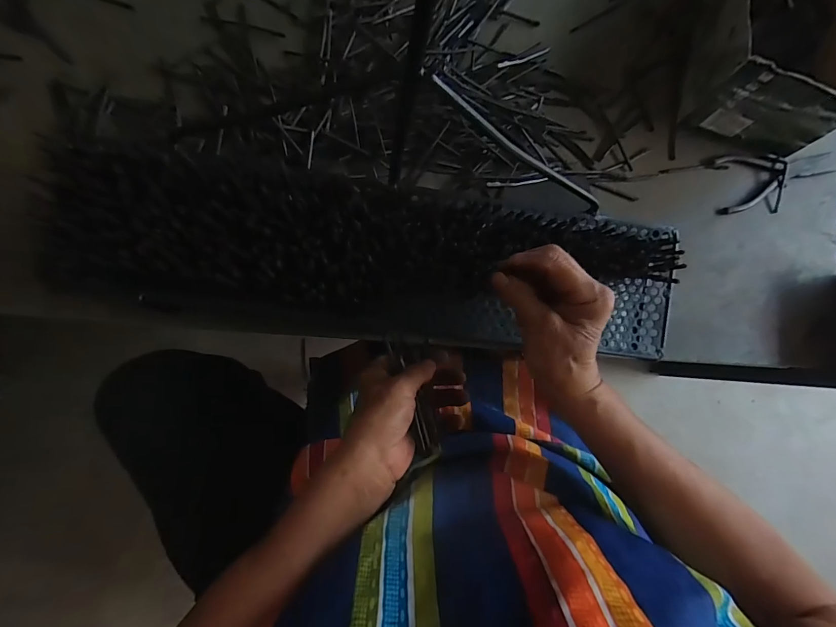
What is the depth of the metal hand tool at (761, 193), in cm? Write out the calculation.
Opposite edges: (709, 165), (788, 165)
True size across the view ≈ 10.9 cm
Size in pixels = 788 − 709 = 79 px
Focal length ≈ 390 px
Depth = focal length × true size / size in pixels = 390 × 10.9 / 79 = 53.8 cm
